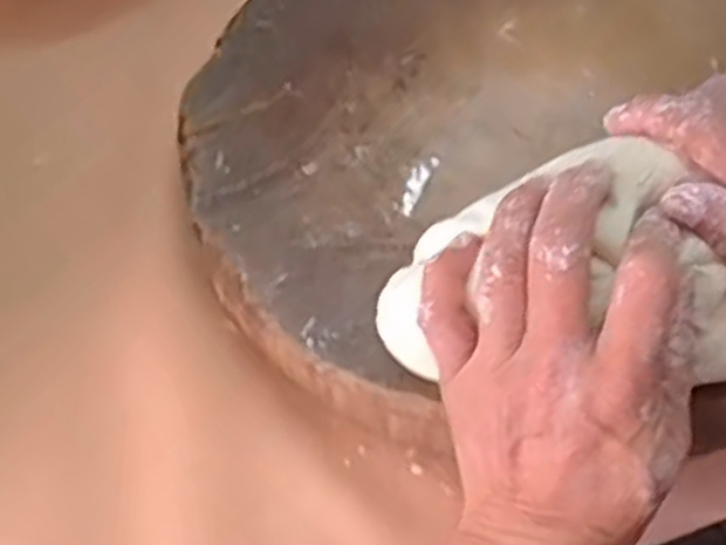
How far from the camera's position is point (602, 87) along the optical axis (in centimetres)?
44.3

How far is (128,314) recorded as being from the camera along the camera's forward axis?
1.424 feet

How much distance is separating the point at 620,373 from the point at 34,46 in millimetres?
476

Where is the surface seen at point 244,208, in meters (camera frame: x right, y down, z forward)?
(-0.051, -0.029, 0.428)

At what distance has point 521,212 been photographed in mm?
302

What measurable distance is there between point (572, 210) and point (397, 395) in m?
0.111

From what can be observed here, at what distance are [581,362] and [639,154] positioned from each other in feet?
0.264

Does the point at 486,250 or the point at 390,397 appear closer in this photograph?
the point at 486,250

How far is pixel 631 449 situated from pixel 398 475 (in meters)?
0.123

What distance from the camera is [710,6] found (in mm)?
466

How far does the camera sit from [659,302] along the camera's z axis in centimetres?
27.6

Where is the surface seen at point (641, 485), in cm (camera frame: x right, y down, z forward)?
(8.8, 6.8, 28.5)

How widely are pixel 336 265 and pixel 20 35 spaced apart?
33.0 centimetres

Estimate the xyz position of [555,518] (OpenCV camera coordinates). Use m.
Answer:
(0.062, 0.080, 0.294)

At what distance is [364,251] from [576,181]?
12.8 cm

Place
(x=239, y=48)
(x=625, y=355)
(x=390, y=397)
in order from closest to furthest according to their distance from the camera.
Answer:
(x=625, y=355) < (x=390, y=397) < (x=239, y=48)

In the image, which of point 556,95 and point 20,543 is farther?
point 556,95

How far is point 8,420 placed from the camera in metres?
0.414

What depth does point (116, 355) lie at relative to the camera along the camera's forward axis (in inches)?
16.44

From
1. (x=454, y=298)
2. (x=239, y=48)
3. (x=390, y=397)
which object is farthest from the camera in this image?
(x=239, y=48)

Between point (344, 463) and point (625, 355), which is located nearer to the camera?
point (625, 355)

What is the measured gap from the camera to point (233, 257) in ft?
1.349

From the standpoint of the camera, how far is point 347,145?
440 millimetres
